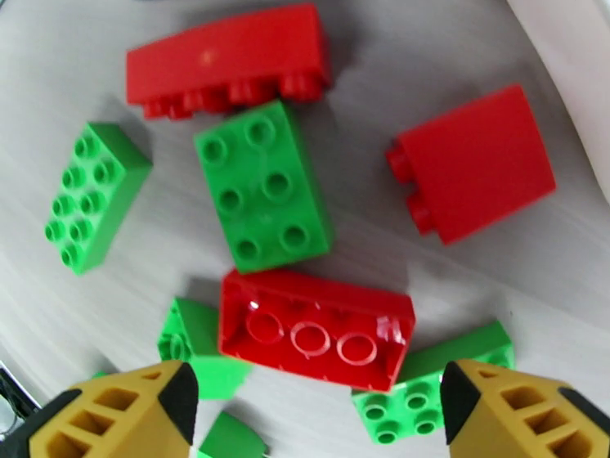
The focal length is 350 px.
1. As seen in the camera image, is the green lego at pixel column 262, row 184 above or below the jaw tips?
above
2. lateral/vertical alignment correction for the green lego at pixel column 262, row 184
left 2.1 cm and up 4.7 cm
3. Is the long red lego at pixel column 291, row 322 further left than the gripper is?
yes
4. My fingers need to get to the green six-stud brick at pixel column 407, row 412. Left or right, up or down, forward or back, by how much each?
right 2.9 cm, down 3.4 cm and forward 0.7 cm
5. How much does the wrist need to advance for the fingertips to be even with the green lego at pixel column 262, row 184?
3.4 cm
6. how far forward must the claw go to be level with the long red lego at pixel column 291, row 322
2.2 cm
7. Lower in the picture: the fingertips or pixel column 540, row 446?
pixel column 540, row 446
